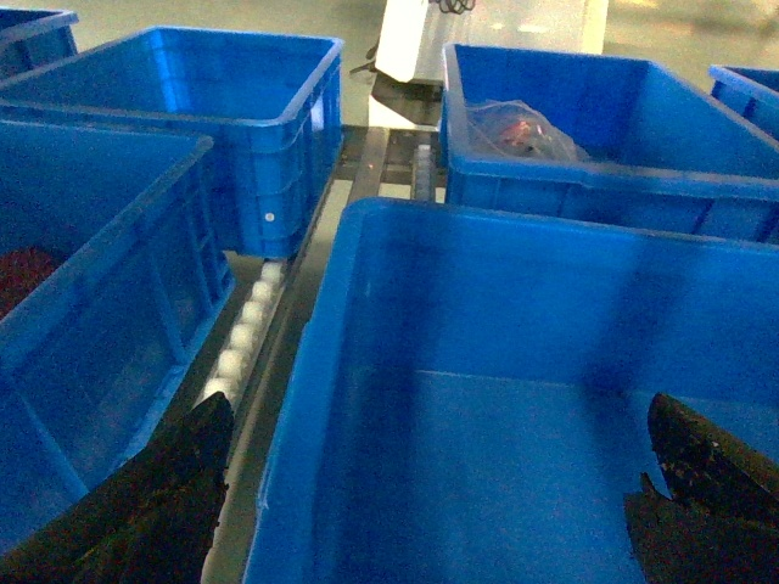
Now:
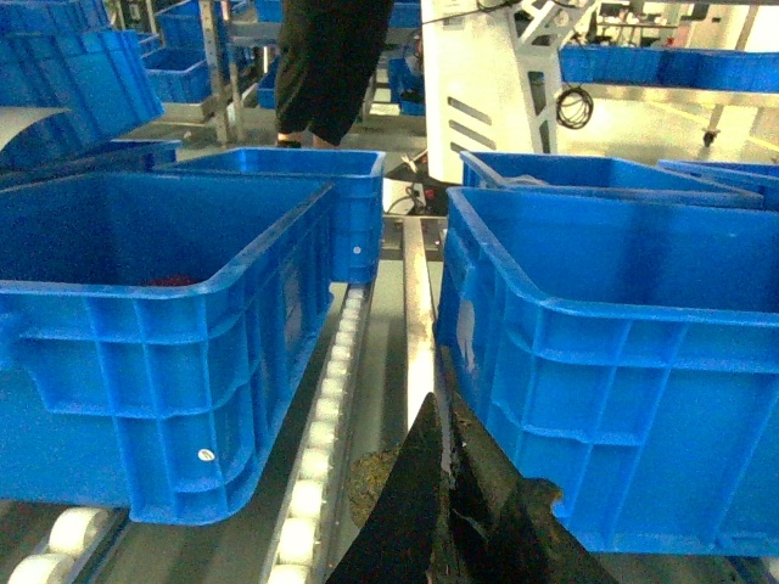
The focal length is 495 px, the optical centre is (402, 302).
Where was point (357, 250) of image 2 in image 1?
[270, 217]
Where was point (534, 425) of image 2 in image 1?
out of view
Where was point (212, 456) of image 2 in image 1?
out of view
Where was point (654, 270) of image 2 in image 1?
[651, 324]
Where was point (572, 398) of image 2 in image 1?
out of view
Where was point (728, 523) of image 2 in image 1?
out of view
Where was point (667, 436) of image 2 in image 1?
out of view
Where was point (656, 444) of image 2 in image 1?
out of view
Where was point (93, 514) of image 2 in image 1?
out of view
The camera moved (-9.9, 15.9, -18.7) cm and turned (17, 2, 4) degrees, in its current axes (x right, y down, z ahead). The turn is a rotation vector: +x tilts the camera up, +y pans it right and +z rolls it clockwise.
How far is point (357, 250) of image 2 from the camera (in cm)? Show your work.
Same point in image 1: (270, 217)
Lens distortion: small
Without the rotation = (270, 217) rotated by (-17, -2, -4) degrees = (251, 375)
Disparity in y = 375 - 250 = 125 px
Pixels from centre = 375 - 302 = 73 px
Depth = (focal length * move down - pixels from centre * move ahead) / disparity = (495 * 15.9 - 73 * (-18.7)) / 125 = (7870.5 - (-1365.1)) / 125 = 9235.6 / 125 = 73.9 cm
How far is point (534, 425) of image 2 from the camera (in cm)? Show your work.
Same point in image 1: out of view, so can't triangulate
Depth by eye: about 26.5 cm
